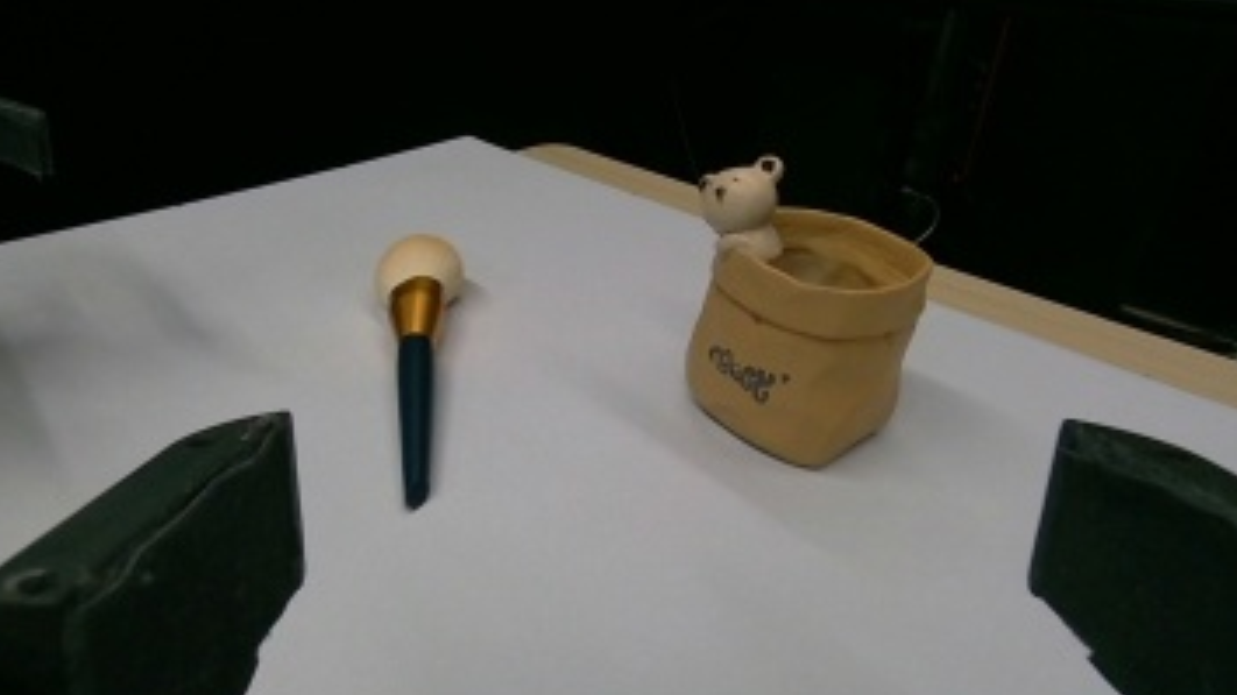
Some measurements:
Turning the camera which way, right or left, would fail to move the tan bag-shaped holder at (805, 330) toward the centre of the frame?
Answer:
Left.
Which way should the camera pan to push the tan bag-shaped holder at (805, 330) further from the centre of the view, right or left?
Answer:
Left.
